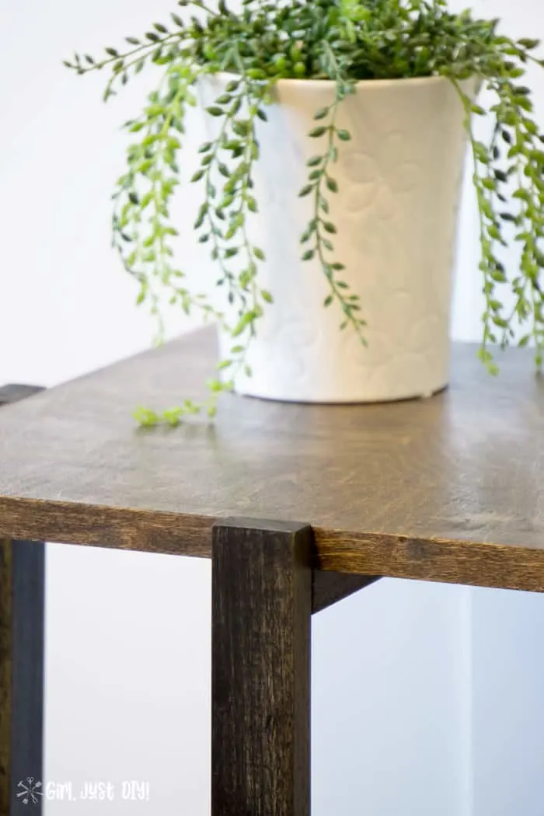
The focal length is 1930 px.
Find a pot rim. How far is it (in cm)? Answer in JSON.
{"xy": [358, 83], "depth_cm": 89.4}
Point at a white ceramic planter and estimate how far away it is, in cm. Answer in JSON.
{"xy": [367, 242], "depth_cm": 92.0}
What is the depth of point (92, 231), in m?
1.34
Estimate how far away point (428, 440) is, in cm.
87.1
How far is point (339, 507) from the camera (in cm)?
76.7
